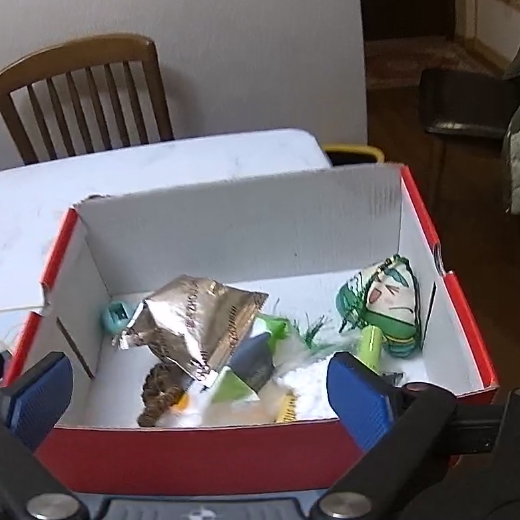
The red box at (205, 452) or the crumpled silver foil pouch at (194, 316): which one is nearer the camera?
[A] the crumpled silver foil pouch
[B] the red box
[B]
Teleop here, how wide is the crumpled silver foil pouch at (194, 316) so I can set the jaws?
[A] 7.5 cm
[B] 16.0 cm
[A]
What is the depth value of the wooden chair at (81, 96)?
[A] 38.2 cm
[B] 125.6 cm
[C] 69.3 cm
[B]
